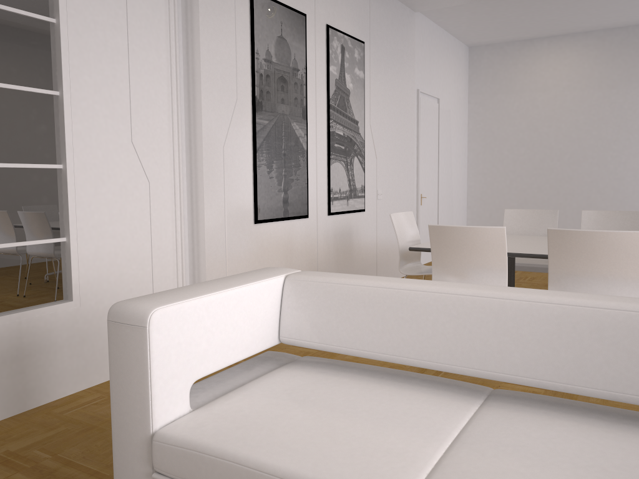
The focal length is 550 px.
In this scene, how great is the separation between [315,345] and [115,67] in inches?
90.8

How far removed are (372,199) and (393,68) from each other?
1.61m

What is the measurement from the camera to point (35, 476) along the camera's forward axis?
7.48 ft

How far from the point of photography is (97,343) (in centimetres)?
331

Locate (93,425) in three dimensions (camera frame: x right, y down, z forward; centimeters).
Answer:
(-113, 98, 276)

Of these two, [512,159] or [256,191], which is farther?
[512,159]

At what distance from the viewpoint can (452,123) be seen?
8.97 meters

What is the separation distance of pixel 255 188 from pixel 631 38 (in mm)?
7059

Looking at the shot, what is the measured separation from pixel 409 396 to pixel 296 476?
548 mm

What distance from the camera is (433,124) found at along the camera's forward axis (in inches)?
319

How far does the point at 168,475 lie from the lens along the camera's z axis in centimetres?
152

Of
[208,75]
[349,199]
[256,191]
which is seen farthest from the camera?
[349,199]

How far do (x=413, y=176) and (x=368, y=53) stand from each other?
1847mm

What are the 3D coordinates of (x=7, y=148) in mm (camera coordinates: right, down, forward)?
(-1608, -411, 2849)

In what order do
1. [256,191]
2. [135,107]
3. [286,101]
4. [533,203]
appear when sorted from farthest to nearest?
[533,203]
[286,101]
[256,191]
[135,107]

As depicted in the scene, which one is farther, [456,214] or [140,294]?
[456,214]

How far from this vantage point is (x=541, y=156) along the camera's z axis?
29.9 ft

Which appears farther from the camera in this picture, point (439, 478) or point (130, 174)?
point (130, 174)

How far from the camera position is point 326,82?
517 cm

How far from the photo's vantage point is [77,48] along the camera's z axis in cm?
312

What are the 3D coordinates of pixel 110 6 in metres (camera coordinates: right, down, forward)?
(-1.25, -1.32, 3.30)

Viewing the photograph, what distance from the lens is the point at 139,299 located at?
5.42 ft

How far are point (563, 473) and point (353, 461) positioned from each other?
480 millimetres
